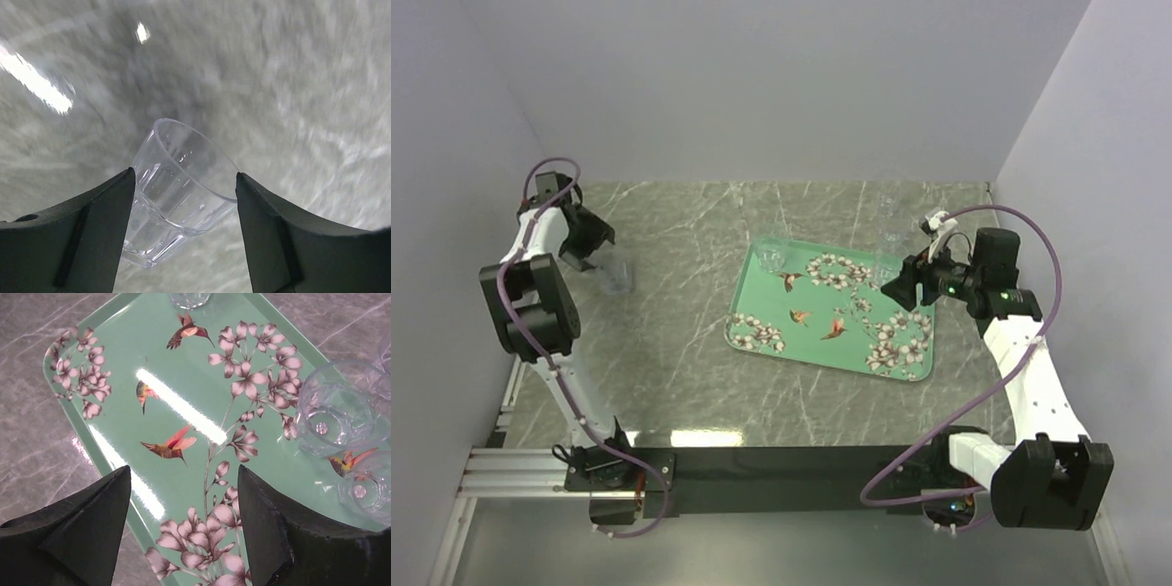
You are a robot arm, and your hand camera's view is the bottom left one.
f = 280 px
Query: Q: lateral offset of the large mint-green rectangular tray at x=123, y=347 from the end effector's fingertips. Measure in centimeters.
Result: Left: 9.8 centimeters
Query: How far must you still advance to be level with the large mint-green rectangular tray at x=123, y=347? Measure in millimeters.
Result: About 281 millimeters
